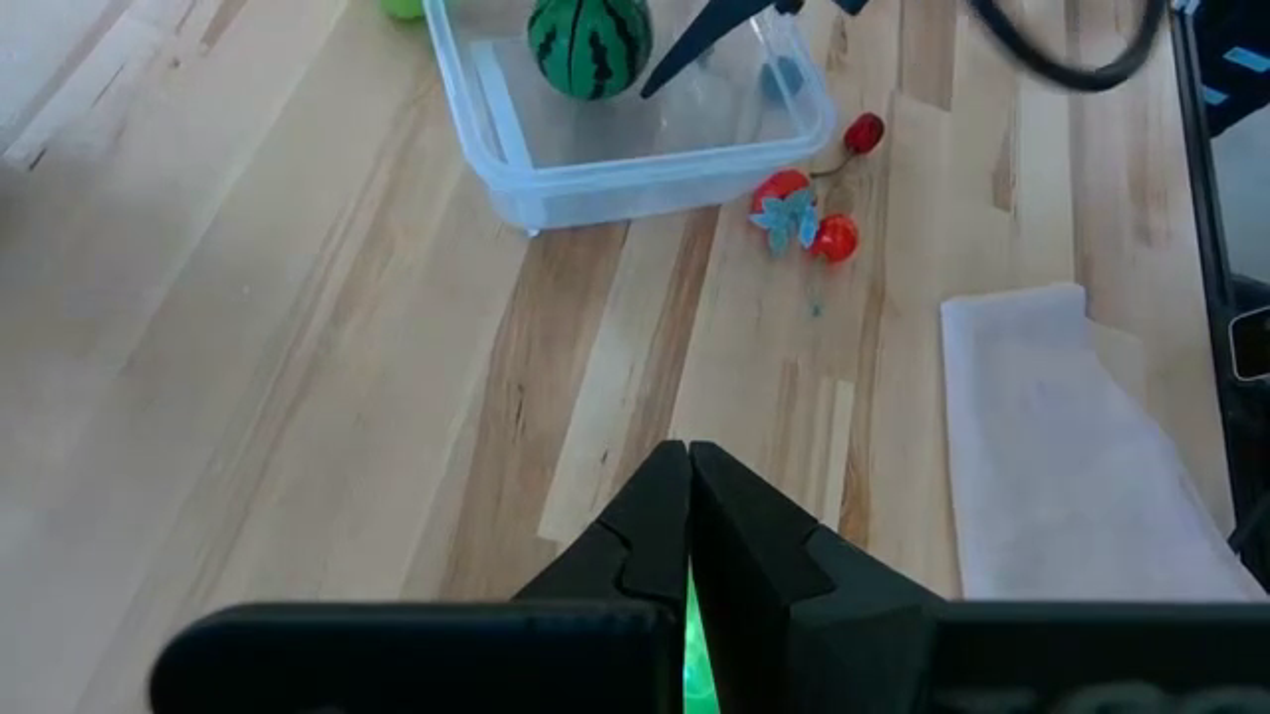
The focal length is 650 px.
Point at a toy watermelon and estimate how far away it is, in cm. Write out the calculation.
Location: (588, 46)
Opposite edges: (530, 50), (649, 50)
Apparent size = 649 - 530 = 119 px
Real size ≈ 5.8 cm
Distance = focal length × real size / apparent size = 650 × 5.8 / 119 = 31.7 cm
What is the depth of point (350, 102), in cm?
31.2
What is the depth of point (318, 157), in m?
0.298
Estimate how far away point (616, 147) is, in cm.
33.8
